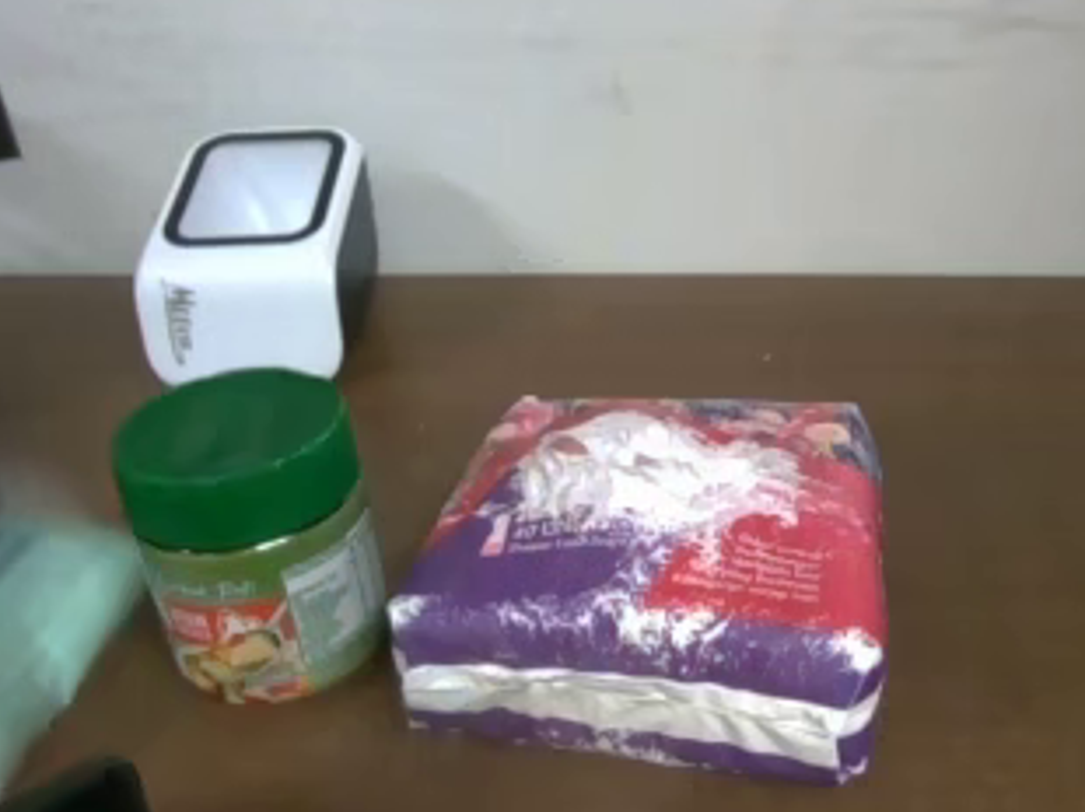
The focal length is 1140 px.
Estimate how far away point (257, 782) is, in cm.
31.9
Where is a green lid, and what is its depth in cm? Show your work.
Pixel: (236, 449)
Endpoints: (121, 486), (350, 435)
Size in pixels = √((350 - 121)² + (486 - 435)²) = 235 px
Physical size ≈ 6.1 cm
Depth = focal length × physical size / size in pixels = 1140 × 6.1 / 235 = 29.6 cm
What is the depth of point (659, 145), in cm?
60.1
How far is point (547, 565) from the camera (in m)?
0.309
